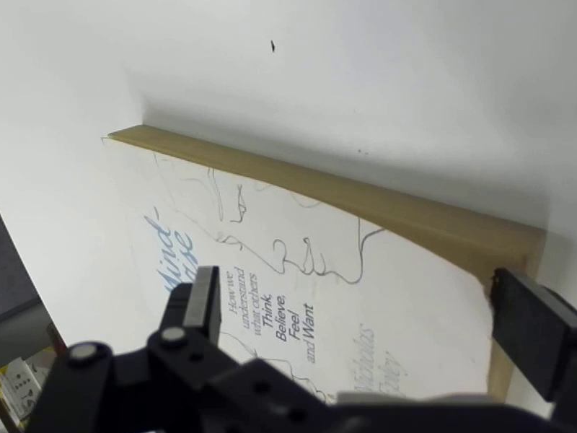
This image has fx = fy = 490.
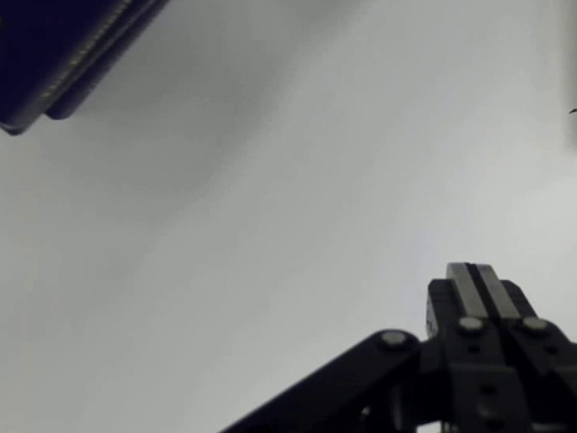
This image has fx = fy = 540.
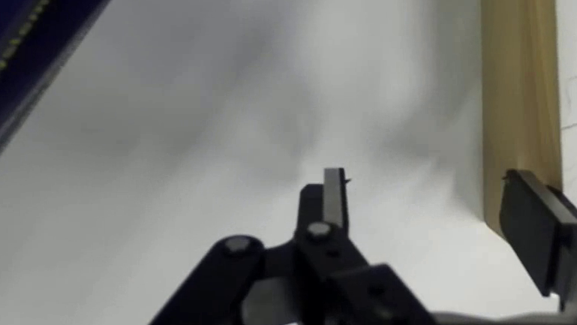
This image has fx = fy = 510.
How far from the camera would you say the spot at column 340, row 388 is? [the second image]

101 millimetres.

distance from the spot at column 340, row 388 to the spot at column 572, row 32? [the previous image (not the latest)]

211 millimetres.

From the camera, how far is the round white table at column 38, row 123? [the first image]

406 millimetres.

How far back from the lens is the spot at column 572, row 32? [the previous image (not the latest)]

231 millimetres.

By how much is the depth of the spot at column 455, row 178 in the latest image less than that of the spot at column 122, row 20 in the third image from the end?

86 millimetres.

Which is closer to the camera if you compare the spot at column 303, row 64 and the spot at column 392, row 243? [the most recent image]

The spot at column 303, row 64.

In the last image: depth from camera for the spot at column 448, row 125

186 millimetres.

